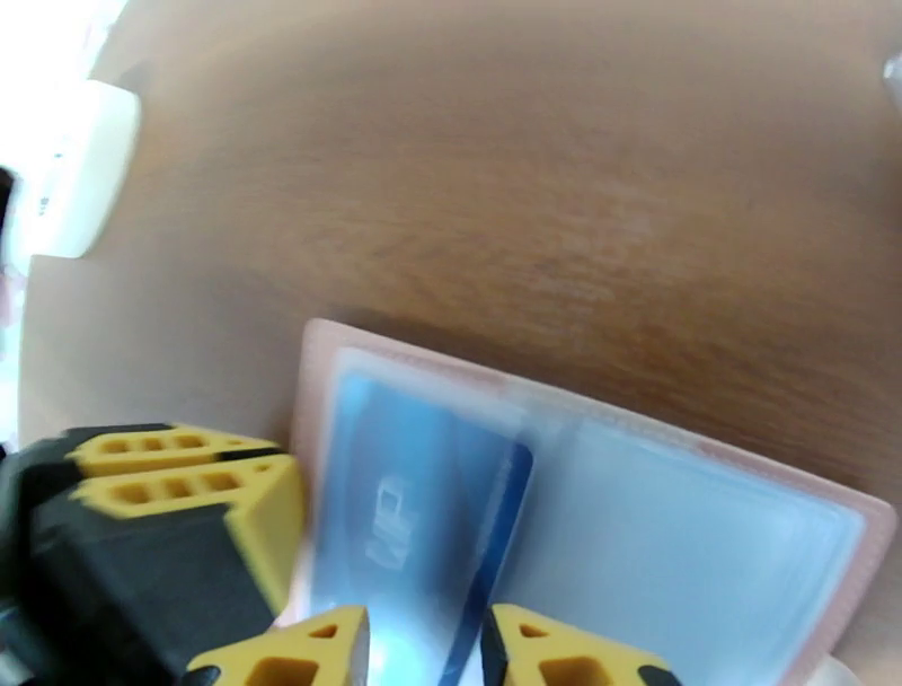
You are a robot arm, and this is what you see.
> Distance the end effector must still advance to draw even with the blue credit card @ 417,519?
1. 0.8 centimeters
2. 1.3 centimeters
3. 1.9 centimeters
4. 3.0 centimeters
4.
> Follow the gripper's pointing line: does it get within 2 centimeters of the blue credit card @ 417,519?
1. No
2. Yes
2.
